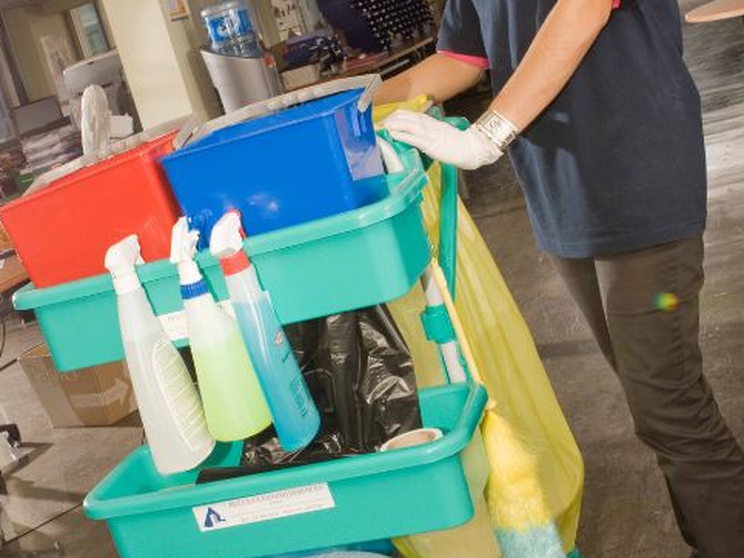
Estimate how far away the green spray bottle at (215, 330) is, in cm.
134.4
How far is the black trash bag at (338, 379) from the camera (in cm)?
161.1
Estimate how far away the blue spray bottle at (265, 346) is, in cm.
133.2
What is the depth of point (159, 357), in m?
1.395
